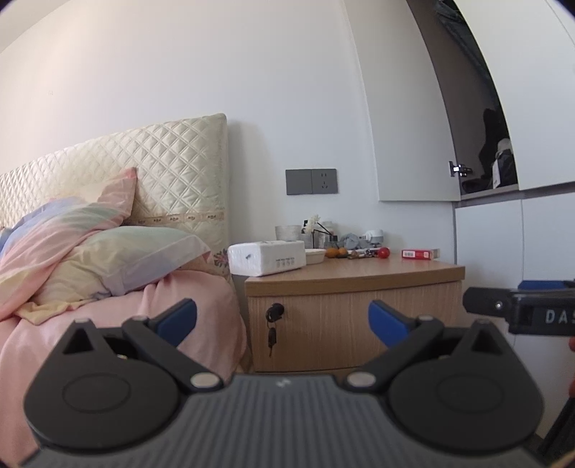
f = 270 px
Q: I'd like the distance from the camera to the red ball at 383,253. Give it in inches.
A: It's about 26 in away.
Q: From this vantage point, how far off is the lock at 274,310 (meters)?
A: Around 0.41 m.
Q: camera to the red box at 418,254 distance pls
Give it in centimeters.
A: 57 cm or so.
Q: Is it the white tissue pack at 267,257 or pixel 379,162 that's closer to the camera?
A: The white tissue pack at 267,257 is nearer.
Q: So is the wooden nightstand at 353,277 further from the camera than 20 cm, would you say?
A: Yes
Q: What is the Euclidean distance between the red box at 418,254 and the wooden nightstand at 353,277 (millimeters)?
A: Estimated: 254 mm.
